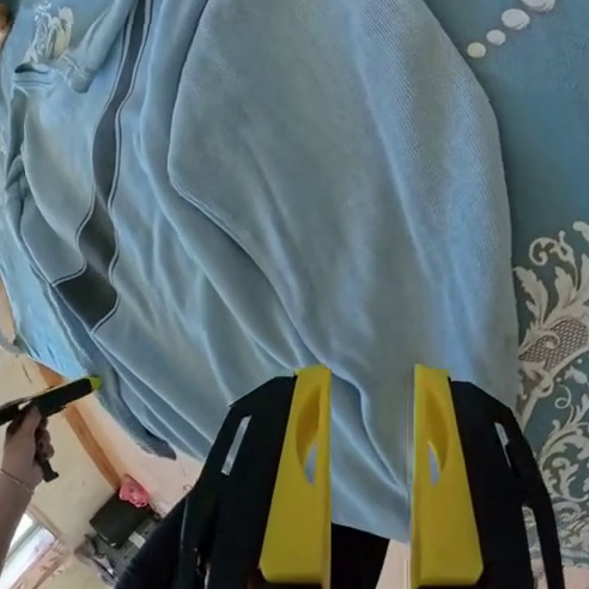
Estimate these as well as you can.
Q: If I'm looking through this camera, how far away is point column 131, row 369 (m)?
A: 0.508 m
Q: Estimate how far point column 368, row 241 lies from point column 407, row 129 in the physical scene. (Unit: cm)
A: 8.6 cm
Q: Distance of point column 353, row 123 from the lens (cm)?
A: 23.3 cm
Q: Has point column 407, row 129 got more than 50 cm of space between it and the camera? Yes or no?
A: No
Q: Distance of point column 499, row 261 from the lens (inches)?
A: 7.8 in
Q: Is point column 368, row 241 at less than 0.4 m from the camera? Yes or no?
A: Yes
